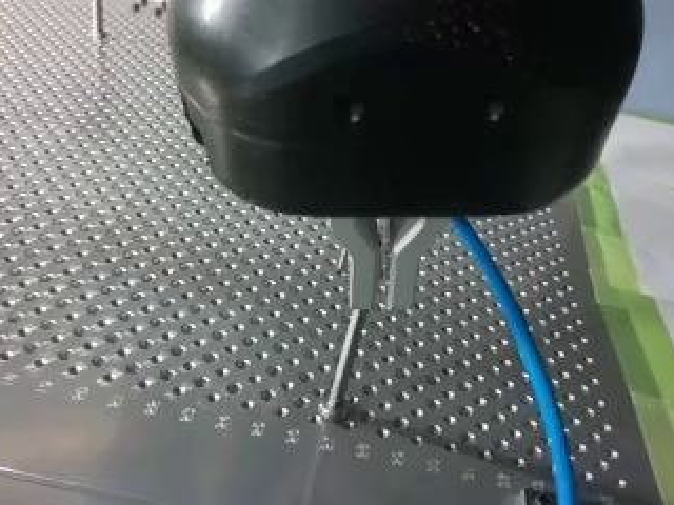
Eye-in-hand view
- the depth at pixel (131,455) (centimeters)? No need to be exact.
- Roughly 33 cm.
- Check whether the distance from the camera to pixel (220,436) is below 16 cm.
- nope
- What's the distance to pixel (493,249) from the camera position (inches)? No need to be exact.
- Looks like 21 in.
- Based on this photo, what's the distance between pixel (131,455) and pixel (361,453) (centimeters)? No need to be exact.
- 12 cm or so.
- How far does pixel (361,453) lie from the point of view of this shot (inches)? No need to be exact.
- Around 14 in.
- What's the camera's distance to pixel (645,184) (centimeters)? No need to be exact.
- About 70 cm.
